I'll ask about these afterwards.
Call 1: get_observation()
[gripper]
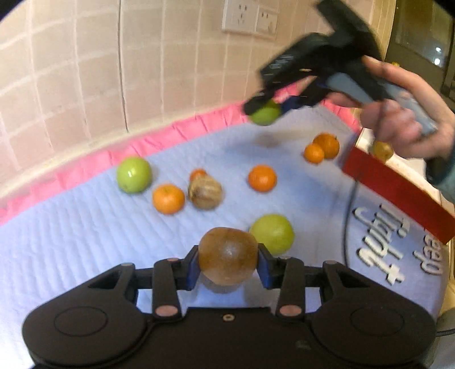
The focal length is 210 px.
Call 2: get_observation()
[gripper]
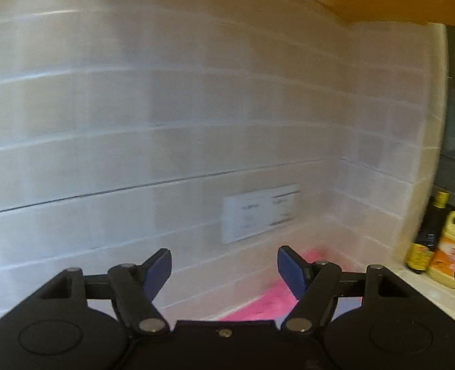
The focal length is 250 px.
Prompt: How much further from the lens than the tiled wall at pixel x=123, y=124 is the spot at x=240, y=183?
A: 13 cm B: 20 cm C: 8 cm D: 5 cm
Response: A

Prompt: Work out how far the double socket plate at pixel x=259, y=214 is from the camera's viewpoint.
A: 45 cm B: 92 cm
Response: A

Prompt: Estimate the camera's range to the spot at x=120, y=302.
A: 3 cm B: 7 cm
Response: B

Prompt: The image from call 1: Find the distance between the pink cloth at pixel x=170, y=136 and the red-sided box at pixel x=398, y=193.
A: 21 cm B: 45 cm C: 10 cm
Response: B

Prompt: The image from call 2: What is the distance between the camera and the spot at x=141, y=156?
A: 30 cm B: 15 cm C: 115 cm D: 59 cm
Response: A

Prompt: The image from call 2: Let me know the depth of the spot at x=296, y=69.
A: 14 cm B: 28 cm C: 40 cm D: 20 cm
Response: C

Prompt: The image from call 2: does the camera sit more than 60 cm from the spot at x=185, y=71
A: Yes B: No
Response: B

